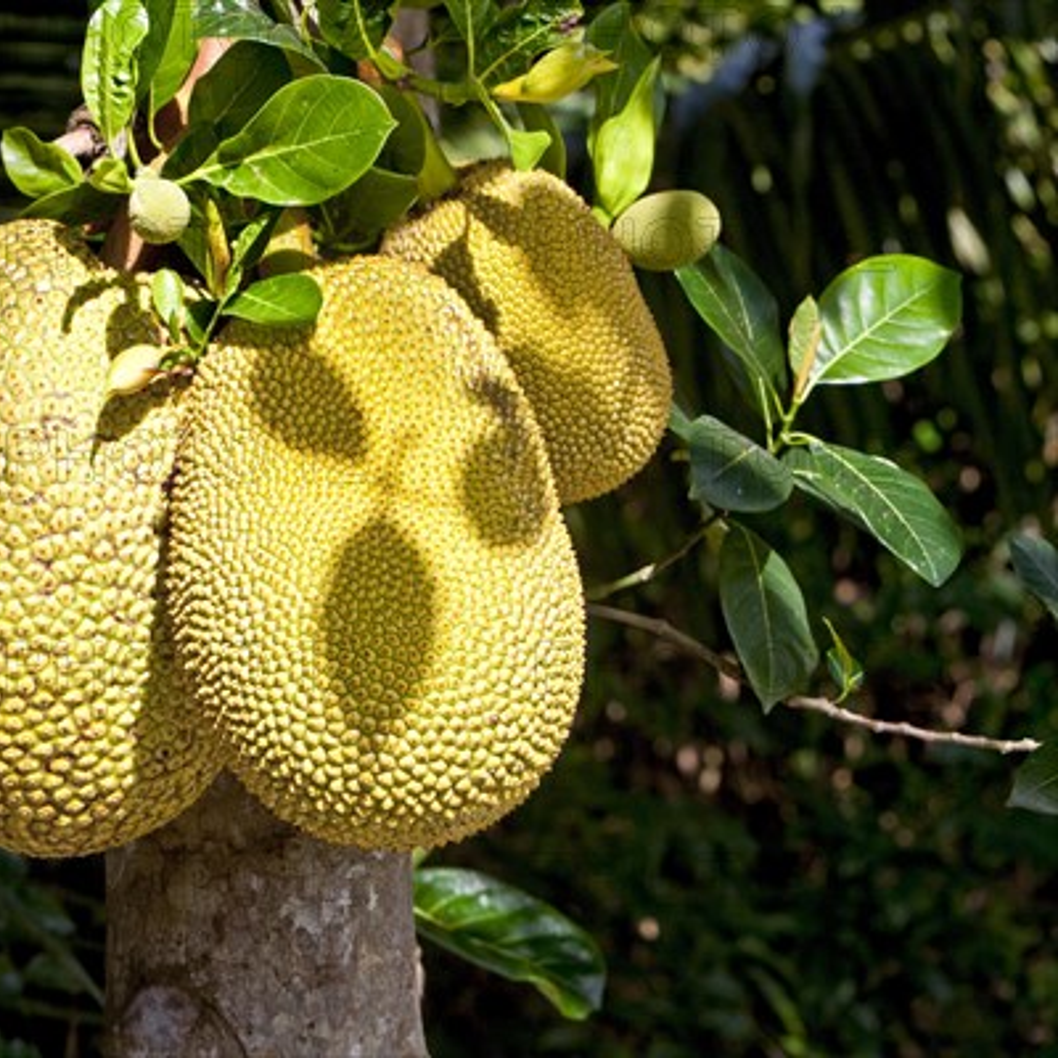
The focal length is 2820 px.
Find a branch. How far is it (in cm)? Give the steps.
Position in the image: (808, 704)
Edges: (585, 609), (1030, 752)
Span in pixels = sqrt((1030 - 585)^2 + (752 - 609)^2) = 467 px
True span: about 33.7 cm
Depth = focal length * true span / span in pixels = 2820 * 33.7 / 467 = 203.5 cm
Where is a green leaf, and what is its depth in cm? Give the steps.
Position in the image: (302, 144)
Edges: (183, 178), (384, 107)
Span in pixels = sqrt((384 - 183)^2 + (178 - 107)^2) = 213 px
True span: about 12.8 cm
Depth = focal length * true span / span in pixels = 2820 * 12.8 / 213 = 169.5 cm
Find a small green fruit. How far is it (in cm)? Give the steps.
Position in the image: (667, 228)
Edges: (617, 239), (720, 218)
Span in pixels = sqrt((720 - 617)^2 + (239 - 218)^2) = 105 px
True span: about 7.0 cm
Depth = focal length * true span / span in pixels = 2820 * 7.0 / 105 = 188.0 cm
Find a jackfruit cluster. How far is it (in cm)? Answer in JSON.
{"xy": [244, 532], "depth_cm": 169.0}
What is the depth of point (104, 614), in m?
1.726
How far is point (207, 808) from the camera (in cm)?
185.4
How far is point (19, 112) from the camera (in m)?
2.566
